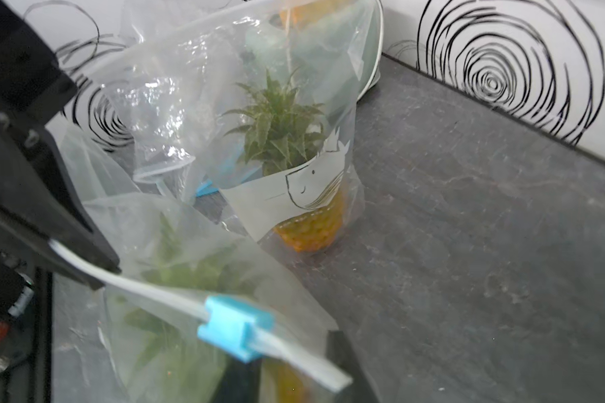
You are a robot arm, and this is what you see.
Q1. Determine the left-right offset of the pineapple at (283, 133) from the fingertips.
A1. Left: 0.011 meters.

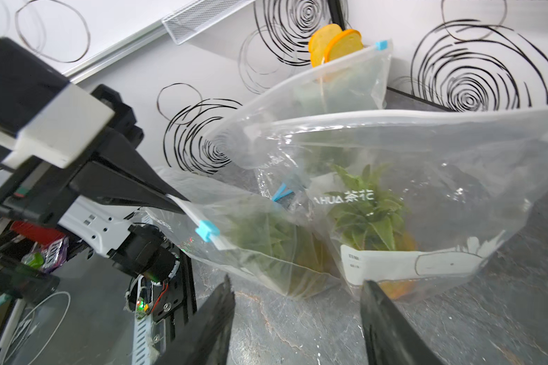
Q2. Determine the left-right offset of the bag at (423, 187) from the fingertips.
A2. Right: 0.110 meters.

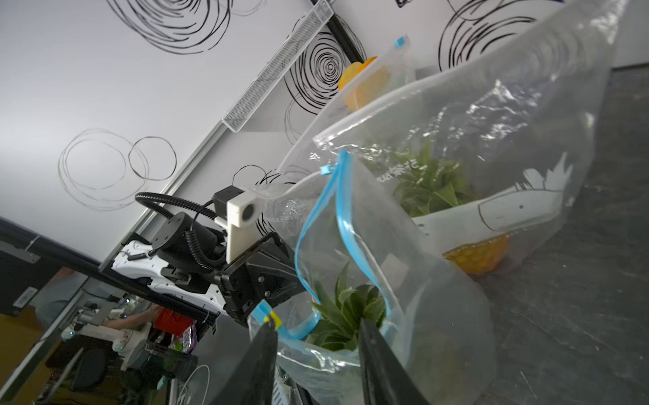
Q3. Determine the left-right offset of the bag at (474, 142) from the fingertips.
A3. Right: 0.150 meters.

